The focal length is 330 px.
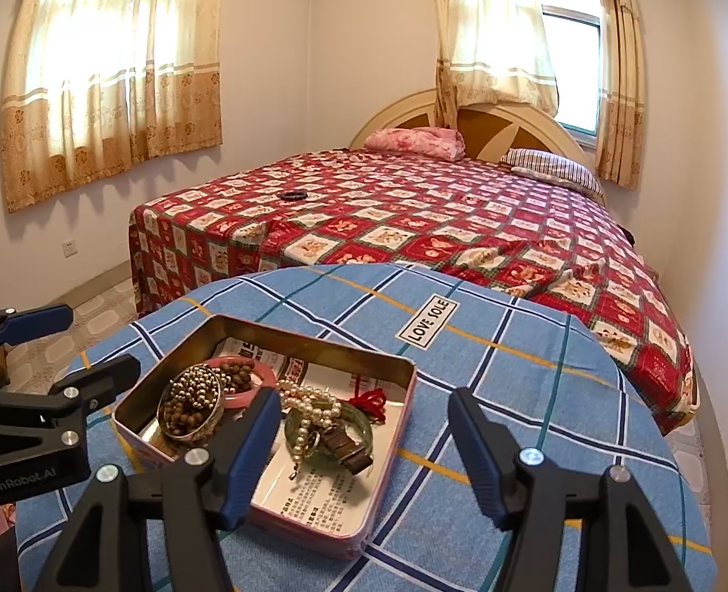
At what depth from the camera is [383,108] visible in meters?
2.21

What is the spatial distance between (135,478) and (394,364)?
211 mm

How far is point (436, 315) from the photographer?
36.6 centimetres

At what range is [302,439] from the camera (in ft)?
0.66

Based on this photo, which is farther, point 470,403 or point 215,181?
point 215,181

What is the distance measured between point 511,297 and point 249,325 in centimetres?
31.5

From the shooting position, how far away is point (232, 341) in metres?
0.31

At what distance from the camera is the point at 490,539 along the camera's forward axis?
0.15 meters

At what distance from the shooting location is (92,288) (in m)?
1.46

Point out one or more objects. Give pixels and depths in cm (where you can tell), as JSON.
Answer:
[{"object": "red patterned cover", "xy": [424, 213], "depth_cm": 74.3}, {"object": "dark bracelet", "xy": [294, 195]}, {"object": "pearl necklace", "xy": [307, 399]}, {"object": "watch", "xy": [349, 450], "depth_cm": 18.0}, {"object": "green bangle", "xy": [365, 423]}, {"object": "pink bangle", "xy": [259, 372]}]

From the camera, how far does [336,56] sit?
86.69 inches

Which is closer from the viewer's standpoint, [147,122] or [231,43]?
[147,122]

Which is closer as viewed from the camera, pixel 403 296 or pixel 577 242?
pixel 403 296

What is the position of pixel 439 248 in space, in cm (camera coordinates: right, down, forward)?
(12.9, -8.1, 54.4)

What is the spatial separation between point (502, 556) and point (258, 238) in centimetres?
66.3

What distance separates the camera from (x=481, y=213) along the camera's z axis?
0.83 m

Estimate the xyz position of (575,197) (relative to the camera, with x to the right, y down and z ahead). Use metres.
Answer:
(1.046, -0.497, 1.318)

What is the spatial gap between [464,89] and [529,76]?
474mm
